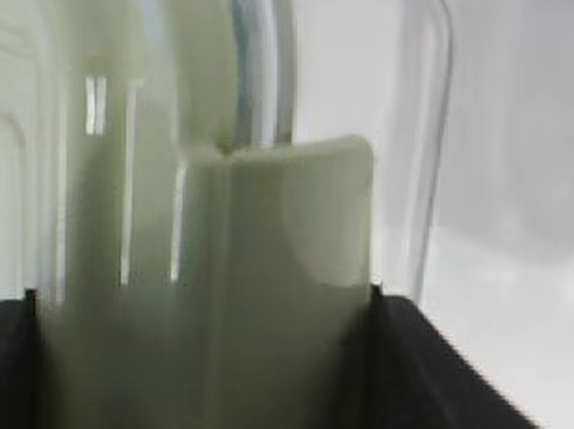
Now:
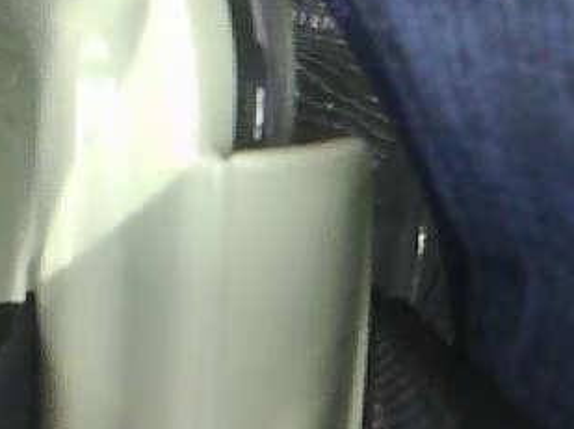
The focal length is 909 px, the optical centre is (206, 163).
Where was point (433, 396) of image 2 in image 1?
on the gripper
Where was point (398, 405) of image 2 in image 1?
on the gripper
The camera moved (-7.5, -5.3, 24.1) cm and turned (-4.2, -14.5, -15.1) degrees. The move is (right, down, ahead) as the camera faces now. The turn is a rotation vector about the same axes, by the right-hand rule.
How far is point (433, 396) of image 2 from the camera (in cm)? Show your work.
Same point in image 1: it moves with the camera, so can't triangulate
Estimated depth: about 8.9 cm
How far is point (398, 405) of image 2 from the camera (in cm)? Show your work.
Same point in image 1: it moves with the camera, so can't triangulate
Estimated depth: about 9.4 cm
